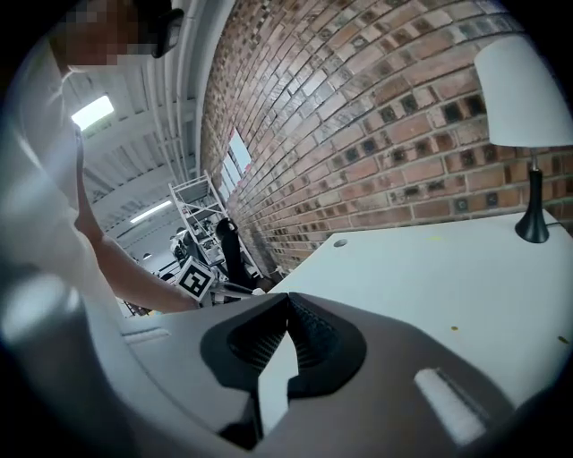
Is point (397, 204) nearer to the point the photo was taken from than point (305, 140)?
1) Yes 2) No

1

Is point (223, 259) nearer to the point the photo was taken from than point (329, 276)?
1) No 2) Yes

1

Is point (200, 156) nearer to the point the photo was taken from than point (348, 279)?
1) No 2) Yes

1

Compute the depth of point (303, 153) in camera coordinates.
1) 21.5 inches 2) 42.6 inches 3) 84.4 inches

1

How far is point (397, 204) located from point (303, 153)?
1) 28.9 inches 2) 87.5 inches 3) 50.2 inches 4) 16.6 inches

4

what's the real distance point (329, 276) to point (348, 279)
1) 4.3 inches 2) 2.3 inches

2

